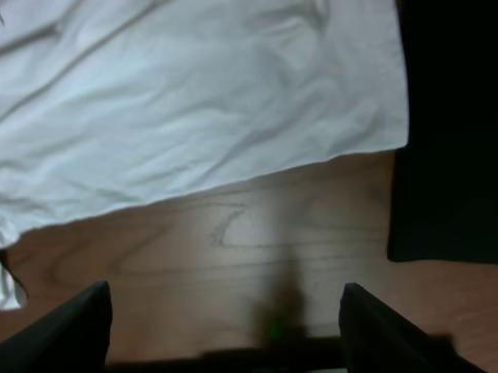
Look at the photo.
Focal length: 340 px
the black garment @ (x=476, y=212) from gripper fingertips (meters) = 0.317
jaw tip to the white cloth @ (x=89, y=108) distance (meters) = 0.304
